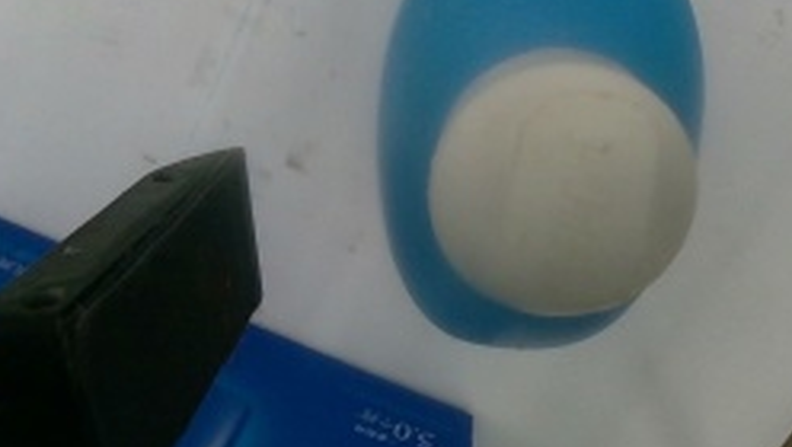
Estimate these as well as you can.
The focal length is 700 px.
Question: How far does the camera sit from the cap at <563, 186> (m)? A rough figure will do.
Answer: 0.07 metres

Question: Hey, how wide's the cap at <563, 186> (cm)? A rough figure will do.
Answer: 3 centimetres

